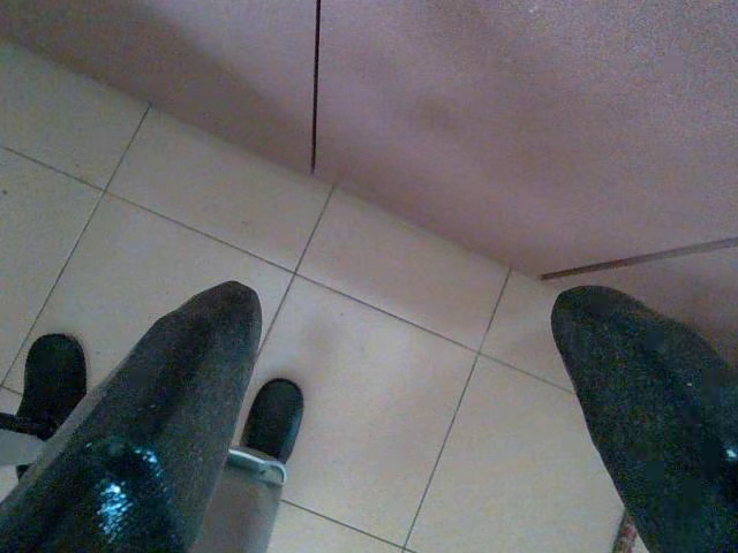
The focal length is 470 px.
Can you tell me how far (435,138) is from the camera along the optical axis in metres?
0.387

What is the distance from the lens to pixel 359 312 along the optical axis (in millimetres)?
652

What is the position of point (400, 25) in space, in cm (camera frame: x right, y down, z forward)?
(1.9, -14.4, 27.1)

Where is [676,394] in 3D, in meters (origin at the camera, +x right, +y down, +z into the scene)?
(0.043, 0.017, 0.063)

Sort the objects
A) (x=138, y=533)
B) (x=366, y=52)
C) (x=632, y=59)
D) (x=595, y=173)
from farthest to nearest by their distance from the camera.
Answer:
(x=595, y=173) → (x=366, y=52) → (x=632, y=59) → (x=138, y=533)

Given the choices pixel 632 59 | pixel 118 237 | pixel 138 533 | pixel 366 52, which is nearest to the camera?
pixel 138 533

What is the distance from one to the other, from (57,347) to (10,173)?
246mm

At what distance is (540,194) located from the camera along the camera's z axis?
1.341 ft

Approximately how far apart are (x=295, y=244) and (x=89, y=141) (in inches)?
12.53

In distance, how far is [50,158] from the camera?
630mm

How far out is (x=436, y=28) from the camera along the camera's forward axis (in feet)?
0.860

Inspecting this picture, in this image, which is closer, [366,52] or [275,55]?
[366,52]

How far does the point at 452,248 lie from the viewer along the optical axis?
675 millimetres

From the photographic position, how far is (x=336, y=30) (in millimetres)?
300

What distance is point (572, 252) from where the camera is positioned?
0.516 m

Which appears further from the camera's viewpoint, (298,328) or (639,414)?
(298,328)

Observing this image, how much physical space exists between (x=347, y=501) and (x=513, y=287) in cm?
38.3

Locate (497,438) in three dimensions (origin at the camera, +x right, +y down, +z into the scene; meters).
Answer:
(0.187, 0.245, 0.665)

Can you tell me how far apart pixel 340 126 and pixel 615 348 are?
396 millimetres

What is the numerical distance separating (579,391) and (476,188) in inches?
14.83

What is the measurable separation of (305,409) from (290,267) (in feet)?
0.647

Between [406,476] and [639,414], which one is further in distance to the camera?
[406,476]

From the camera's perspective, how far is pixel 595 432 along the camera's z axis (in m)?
0.084
